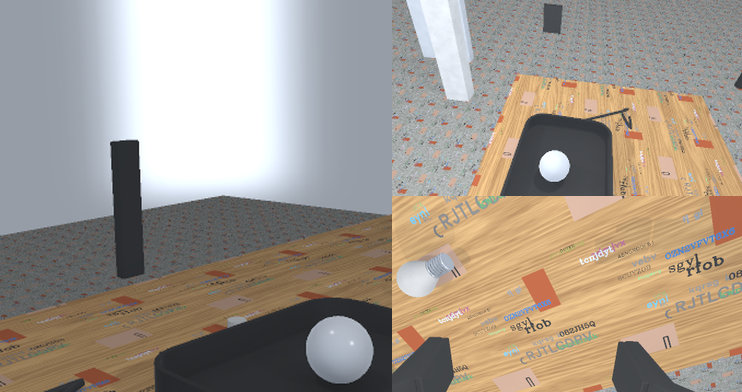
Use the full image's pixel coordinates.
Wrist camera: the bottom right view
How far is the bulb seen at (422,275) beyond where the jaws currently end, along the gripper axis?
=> 11.4 centimeters or so.
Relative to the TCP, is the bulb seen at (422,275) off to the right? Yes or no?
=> no
